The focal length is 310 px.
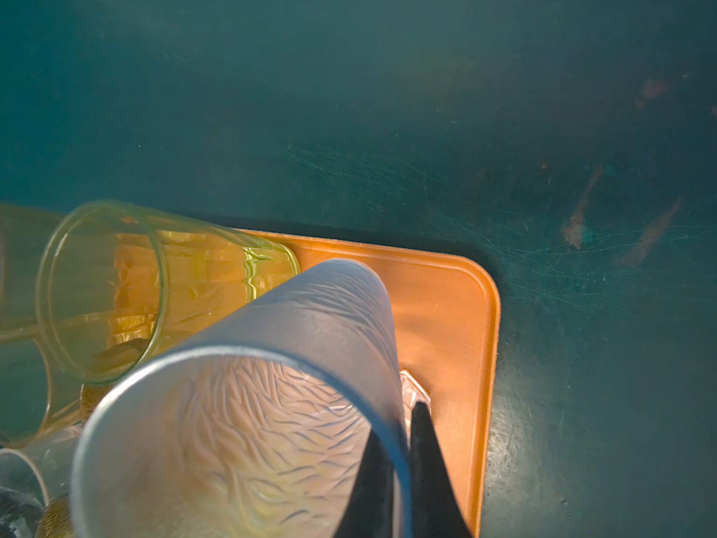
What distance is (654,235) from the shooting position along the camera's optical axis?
0.644ft

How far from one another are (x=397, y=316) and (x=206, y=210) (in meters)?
0.214

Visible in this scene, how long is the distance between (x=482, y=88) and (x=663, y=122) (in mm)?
127

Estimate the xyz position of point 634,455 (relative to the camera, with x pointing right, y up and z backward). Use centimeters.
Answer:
(19.0, -12.0, -20.7)

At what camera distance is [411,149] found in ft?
0.831

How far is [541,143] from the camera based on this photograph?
21.8 cm

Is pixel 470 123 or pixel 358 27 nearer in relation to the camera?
pixel 470 123

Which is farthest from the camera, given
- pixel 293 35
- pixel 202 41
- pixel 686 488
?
pixel 202 41

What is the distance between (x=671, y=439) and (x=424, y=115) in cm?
27.9

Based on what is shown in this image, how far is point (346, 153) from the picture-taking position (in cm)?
27.4

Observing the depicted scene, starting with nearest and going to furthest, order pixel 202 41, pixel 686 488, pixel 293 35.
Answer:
pixel 686 488 < pixel 293 35 < pixel 202 41

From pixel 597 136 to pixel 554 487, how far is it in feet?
0.786

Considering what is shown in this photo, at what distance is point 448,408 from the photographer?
24.6cm

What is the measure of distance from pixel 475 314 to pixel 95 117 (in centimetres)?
45.5

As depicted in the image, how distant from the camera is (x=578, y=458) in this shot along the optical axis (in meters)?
0.219

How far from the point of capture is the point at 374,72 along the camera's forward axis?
0.861 ft

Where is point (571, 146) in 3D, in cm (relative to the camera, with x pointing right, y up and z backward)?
(15.7, 8.5, -21.1)

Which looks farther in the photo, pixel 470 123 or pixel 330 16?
pixel 330 16

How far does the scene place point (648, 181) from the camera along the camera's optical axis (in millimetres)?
196

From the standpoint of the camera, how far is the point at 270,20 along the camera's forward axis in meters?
0.297

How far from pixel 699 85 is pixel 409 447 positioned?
0.944 ft

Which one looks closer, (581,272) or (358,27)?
(581,272)

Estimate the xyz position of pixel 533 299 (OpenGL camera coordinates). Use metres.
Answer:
(0.131, -0.021, -0.225)
